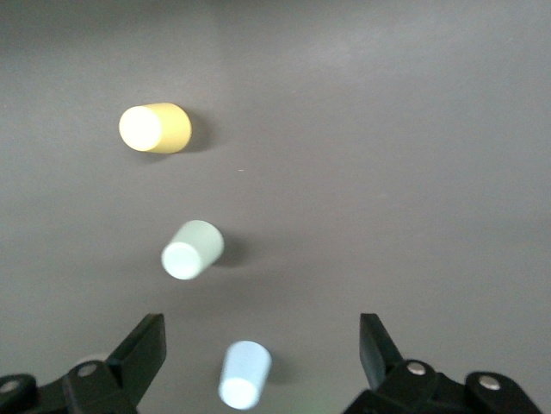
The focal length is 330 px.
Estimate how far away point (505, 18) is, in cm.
43.4
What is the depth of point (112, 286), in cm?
57.1
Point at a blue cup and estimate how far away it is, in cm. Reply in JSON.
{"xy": [244, 375], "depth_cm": 49.9}
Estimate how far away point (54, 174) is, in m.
0.533
